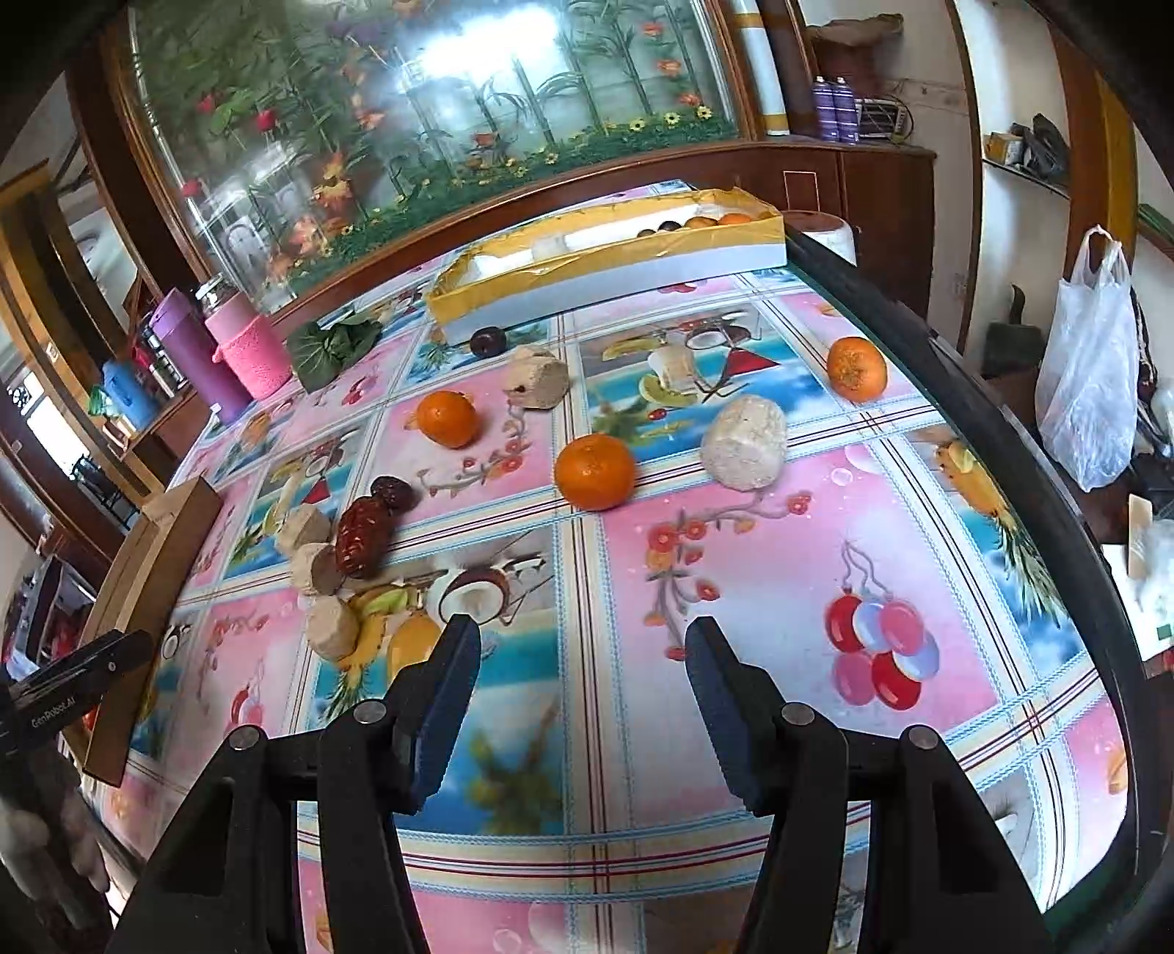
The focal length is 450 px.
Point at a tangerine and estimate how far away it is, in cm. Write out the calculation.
Position in the image: (593, 468)
Edges: (554, 472), (635, 472)
Apparent span = 635 - 554 = 81 px
Physical span ~ 3.4 cm
Depth = focal length * physical span / apparent span = 450 * 3.4 / 81 = 18.9 cm
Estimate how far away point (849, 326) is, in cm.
22.7
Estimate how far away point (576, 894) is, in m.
0.10
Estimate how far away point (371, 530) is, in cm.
20.5
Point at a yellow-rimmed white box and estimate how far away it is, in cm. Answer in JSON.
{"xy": [580, 256], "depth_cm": 29.1}
